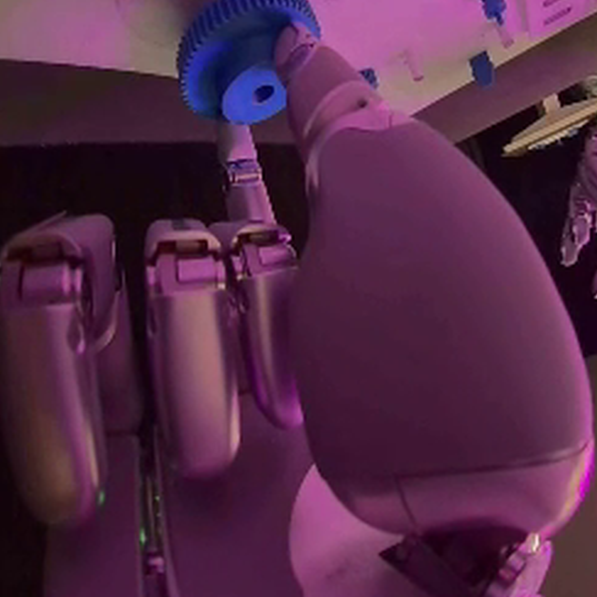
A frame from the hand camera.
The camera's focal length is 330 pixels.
what's the real distance the surface at (81, 103) to the surface at (412, 8)
(in centimeters) Tell me briefly.
Answer:
That's roughly 19.4 centimetres.
Is the surface at (81, 103) less than 30 centimetres away from where the picture was taken?
Answer:
Yes.
Say the depth of the surface at (551, 42). (in centimeters) Tell me briefly.
Answer:
About 23.2 centimetres from the camera.
If you stretched a string from the surface at (412, 15) straight to the surface at (84, 133), how long would it be in centimeters? Tell me briefly.
Answer:
About 21.4 centimetres.
